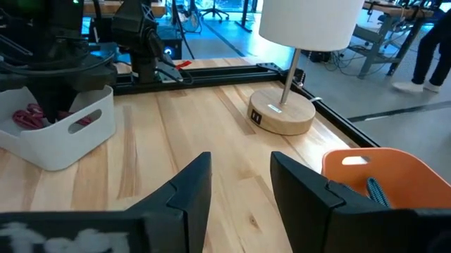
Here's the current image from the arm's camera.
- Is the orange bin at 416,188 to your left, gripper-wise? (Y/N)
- N
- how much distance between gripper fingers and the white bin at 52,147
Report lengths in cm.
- 30.6 cm
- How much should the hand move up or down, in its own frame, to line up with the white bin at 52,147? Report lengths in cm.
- down: 7.8 cm
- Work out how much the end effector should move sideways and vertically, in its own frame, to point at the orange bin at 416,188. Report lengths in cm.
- right: 24.7 cm, down: 13.2 cm
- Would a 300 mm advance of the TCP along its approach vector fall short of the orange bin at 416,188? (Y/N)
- N
